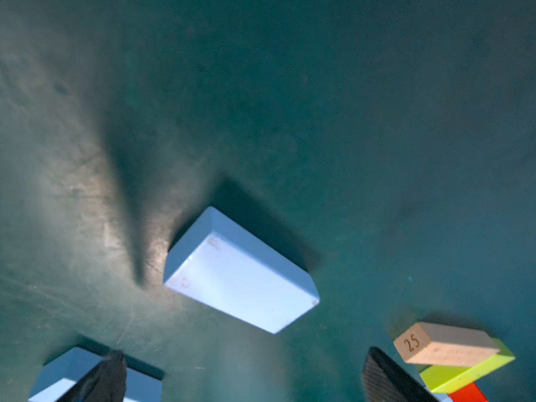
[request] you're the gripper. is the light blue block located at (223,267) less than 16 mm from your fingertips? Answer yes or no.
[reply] no
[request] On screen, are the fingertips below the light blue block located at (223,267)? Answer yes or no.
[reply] yes
